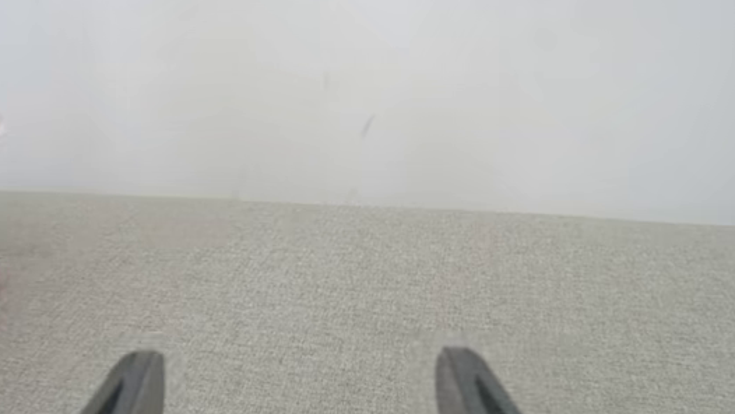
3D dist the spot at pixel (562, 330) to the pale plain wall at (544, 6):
29.2 centimetres
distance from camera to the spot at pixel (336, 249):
35.7 centimetres
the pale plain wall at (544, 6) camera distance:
50.8 centimetres
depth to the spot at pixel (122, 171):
60.4 centimetres
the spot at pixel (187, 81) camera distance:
56.6 centimetres
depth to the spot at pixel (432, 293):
31.2 centimetres
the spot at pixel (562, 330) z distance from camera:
28.4 centimetres
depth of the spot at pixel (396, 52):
53.5 centimetres
